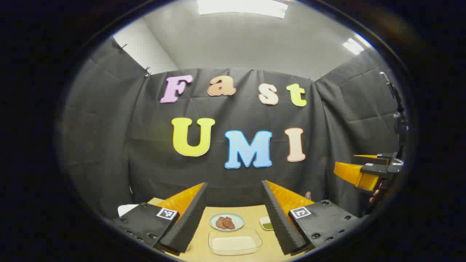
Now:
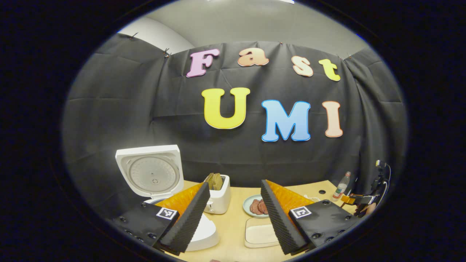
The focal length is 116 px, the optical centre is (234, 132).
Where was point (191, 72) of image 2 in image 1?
[164, 98]
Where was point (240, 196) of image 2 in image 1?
[206, 214]
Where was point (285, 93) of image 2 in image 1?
[248, 123]
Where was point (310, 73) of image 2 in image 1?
[275, 101]
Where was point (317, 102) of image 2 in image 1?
[279, 129]
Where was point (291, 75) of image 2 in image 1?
[256, 104]
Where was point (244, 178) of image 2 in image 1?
[210, 200]
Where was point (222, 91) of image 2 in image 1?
[189, 120]
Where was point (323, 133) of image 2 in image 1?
[285, 158]
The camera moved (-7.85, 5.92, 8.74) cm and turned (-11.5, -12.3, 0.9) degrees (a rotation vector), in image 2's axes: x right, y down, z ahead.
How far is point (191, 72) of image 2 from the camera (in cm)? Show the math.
Match in image 1: (164, 98)
Lens distortion: too large to triangulate
Estimated depth: about 86.7 cm
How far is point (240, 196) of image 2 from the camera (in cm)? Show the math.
Match in image 1: (206, 214)
Lens distortion: too large to triangulate
Estimated depth: about 67.6 cm
